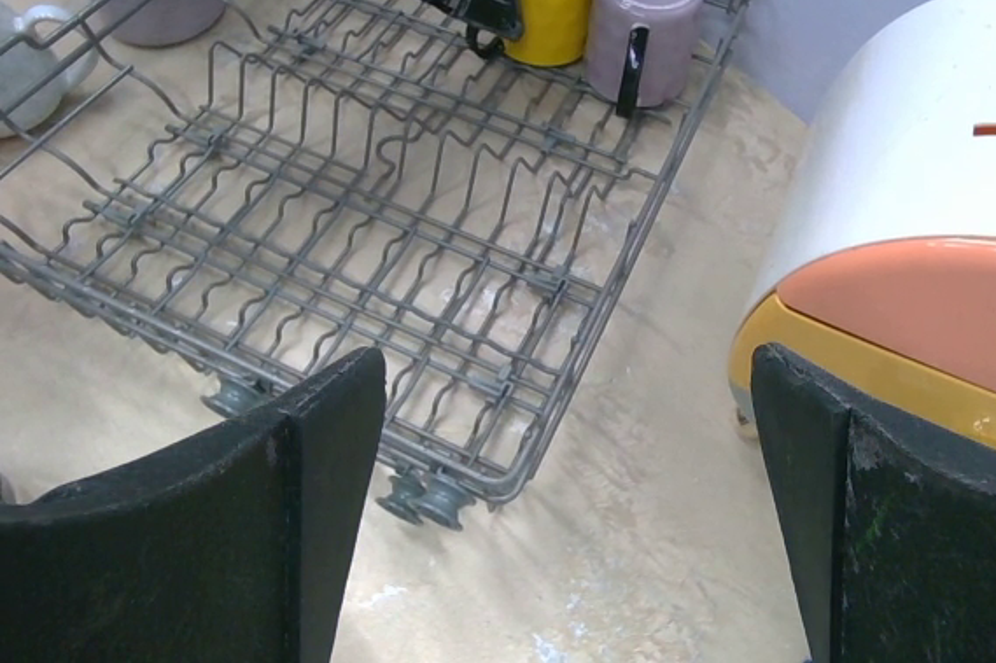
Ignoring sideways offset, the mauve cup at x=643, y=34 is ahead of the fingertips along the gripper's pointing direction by 37.4 centimetres.
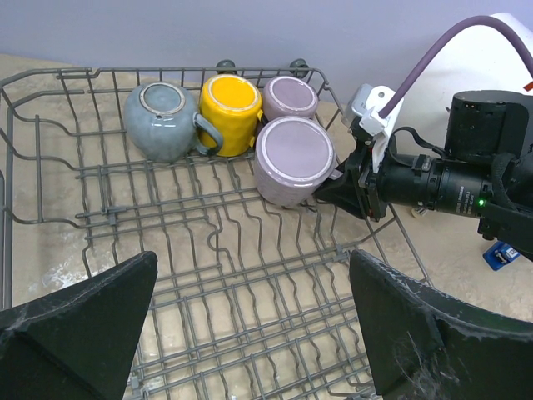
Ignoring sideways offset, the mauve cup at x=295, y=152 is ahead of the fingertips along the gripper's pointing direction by 24.3 centimetres.
